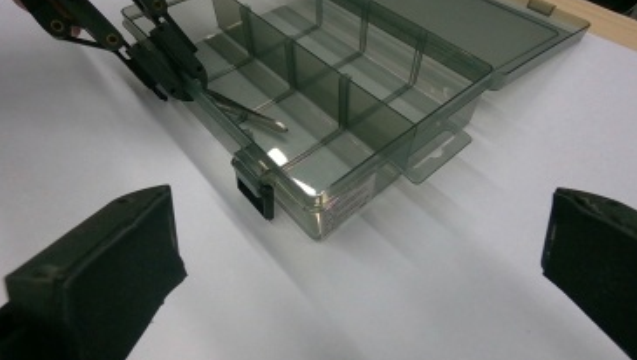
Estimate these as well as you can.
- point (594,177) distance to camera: 20.6 cm
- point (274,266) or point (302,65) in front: point (274,266)
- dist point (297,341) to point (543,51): 25.2 cm
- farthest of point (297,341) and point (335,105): point (335,105)
